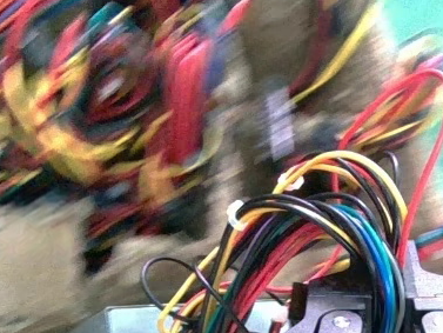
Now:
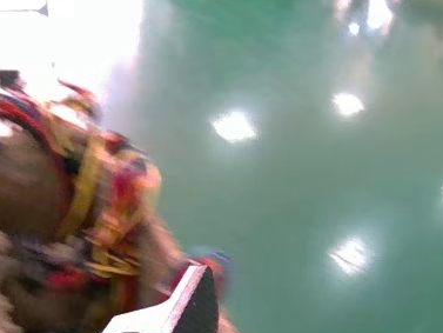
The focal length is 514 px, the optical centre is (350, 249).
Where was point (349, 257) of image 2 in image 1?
hidden
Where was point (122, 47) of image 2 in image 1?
out of view
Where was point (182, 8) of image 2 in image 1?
out of view
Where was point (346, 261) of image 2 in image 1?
hidden
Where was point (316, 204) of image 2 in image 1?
hidden
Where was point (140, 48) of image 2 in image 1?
out of view
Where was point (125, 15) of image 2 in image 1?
out of view
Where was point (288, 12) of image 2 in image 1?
out of view
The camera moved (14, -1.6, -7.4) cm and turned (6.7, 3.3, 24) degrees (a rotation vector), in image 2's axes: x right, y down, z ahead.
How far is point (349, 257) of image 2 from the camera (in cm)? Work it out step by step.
Match in image 1: hidden, so can't triangulate
Estimated depth ≈ 168.6 cm
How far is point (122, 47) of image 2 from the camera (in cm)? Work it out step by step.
Match in image 1: out of view, so can't triangulate
Estimated depth ≈ 201.3 cm
